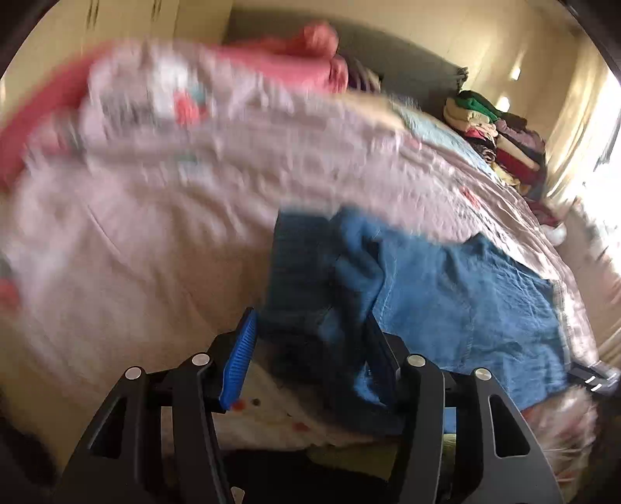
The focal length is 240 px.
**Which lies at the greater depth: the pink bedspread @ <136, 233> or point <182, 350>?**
It would be the pink bedspread @ <136, 233>.

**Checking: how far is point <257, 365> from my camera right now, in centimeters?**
Around 11.5 cm.

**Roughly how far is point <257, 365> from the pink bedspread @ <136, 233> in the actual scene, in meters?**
Somewhere around 0.122 m.

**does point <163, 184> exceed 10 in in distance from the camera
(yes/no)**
No.

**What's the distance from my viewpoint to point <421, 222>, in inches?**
Looks like 9.8 in.

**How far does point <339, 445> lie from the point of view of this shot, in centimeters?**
Around 9.8 cm.

